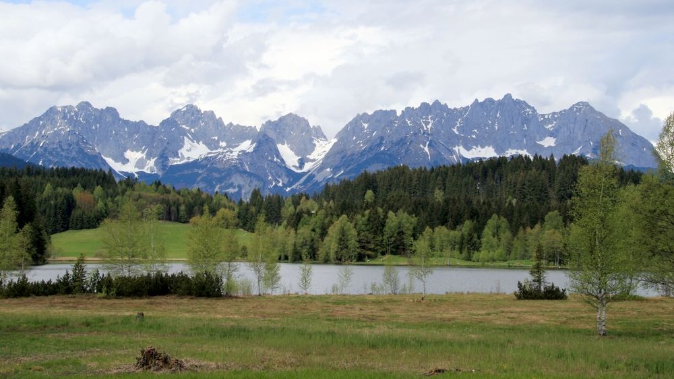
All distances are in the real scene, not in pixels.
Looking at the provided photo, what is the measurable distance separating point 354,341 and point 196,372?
1086cm

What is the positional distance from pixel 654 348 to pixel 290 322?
73.6 ft

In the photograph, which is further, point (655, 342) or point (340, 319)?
point (340, 319)

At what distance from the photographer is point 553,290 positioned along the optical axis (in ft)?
215

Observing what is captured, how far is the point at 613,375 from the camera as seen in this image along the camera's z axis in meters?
23.1

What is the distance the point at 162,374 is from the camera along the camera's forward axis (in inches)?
847

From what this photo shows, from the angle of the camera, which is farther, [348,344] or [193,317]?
[193,317]

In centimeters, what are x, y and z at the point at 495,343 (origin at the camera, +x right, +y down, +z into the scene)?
(829, 808, 3119)

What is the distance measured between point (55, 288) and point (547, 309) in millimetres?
46248

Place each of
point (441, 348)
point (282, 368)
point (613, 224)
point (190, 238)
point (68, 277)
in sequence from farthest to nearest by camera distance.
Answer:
point (190, 238) → point (68, 277) → point (613, 224) → point (441, 348) → point (282, 368)

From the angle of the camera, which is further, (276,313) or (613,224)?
(276,313)

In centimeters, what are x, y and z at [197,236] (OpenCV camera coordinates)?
(-1815, 608, 7719)

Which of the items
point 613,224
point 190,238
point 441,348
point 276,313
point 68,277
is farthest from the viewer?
point 190,238

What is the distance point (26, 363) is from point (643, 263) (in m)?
44.5

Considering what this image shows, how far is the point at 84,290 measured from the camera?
58.4 metres

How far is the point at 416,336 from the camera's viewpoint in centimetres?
3322

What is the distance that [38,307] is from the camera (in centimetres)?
4719

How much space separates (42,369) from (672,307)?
52859 mm

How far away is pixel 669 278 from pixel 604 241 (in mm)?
9527

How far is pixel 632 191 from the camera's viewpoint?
200 ft

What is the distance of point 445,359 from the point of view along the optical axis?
26594 millimetres

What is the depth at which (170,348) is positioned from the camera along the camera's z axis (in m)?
28.5

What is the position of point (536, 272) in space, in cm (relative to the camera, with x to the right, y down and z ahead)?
(2245, 928, 6681)
